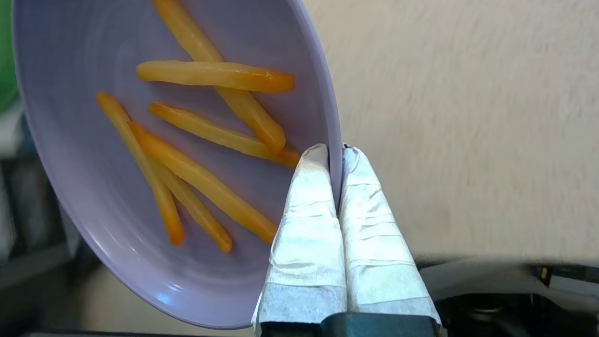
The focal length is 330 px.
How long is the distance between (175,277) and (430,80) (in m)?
0.231

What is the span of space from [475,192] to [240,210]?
0.192 m

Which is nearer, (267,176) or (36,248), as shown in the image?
(267,176)

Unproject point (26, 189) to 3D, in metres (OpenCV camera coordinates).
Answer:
(-0.254, 0.020, 0.300)

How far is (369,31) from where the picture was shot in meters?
0.263

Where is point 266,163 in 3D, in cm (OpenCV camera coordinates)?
(-1.7, -0.2, 16.5)

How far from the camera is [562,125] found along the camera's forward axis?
9.36 inches

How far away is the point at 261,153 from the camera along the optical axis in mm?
157

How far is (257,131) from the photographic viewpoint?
0.499ft

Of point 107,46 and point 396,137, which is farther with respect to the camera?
point 396,137

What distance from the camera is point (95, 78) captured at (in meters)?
0.183

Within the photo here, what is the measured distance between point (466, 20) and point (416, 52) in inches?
1.61

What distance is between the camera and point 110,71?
7.10 inches

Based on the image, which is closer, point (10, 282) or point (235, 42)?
point (235, 42)

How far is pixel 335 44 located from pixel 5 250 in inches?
12.70

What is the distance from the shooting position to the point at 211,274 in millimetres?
189

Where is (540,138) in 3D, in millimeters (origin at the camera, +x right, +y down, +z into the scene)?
(181, -23, 242)

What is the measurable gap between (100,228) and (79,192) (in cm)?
2.5

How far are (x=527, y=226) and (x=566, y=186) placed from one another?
40mm

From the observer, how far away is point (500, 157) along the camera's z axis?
0.250 meters

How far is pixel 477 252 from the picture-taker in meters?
0.258
